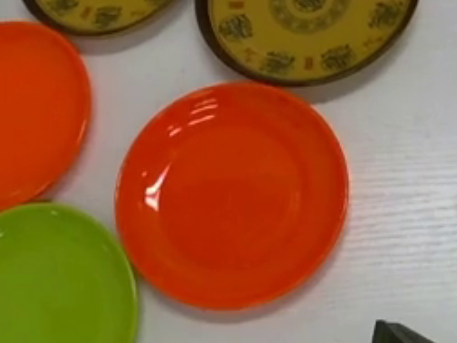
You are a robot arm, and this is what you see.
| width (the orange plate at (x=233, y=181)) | 14.9 cm |
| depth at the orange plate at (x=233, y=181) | 46.2 cm |
